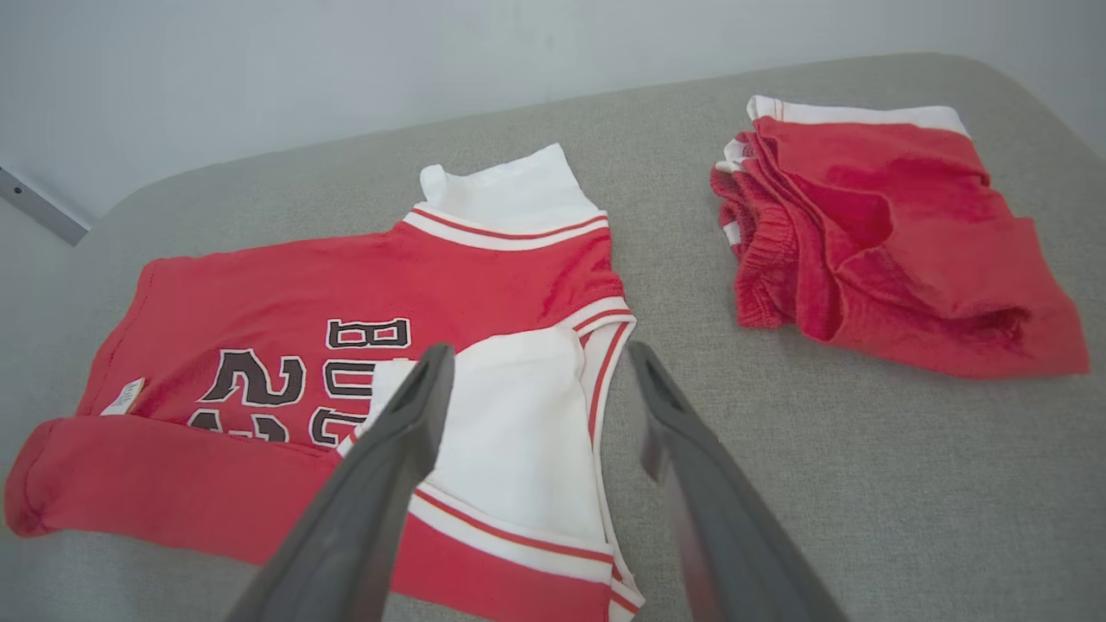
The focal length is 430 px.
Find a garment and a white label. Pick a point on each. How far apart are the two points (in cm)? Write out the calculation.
Garment: pixel (888, 253), depth ~ 17.4 cm
White label: pixel (117, 409), depth ~ 29.9 cm
Offset across the image ~ 47.1 cm
Depth offset = 29.9 - 17.4 = 12.5 cm
Distance = sqrt(offset across the image**2 + depth offset**2) = sqrt(47.1**2 + 12.5**2) = 48.7 cm
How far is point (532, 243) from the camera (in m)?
0.292
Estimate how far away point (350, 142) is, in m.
0.471
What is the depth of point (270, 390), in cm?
28.1
